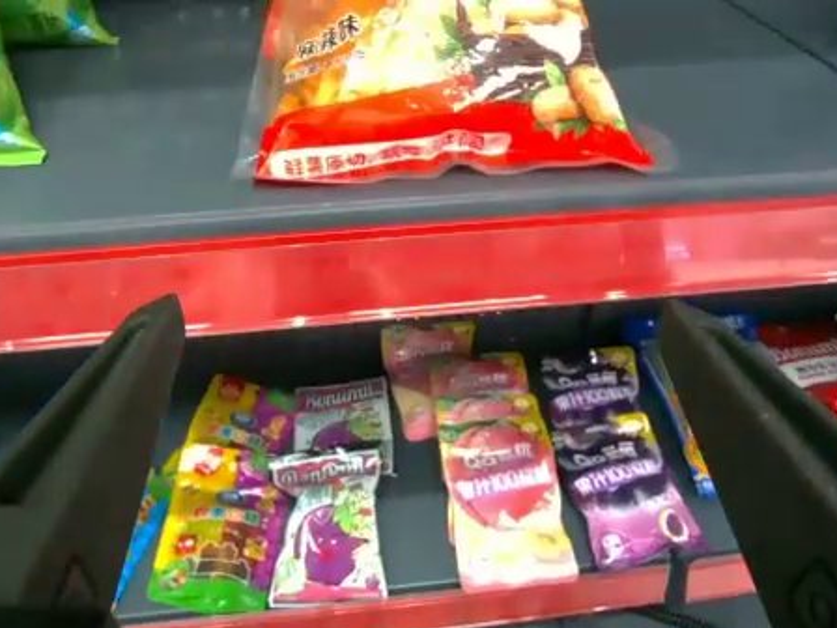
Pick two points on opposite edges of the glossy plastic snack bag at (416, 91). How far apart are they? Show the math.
Physical size: about 15.8 cm
Endpoints: (262, 91), (613, 91)
Size in the image = 613 - 262 = 351 px
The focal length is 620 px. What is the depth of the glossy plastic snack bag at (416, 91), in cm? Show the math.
Distance = focal length * physical size / size in the image = 620 * 15.8 / 351 = 27.9 cm
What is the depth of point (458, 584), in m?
0.571
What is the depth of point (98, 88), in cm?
34.8
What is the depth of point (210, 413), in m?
0.673
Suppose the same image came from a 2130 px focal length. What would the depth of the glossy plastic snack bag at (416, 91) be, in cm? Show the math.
Distance = focal length * physical size / size in the image = 2130 * 15.8 / 351 = 95.9 cm
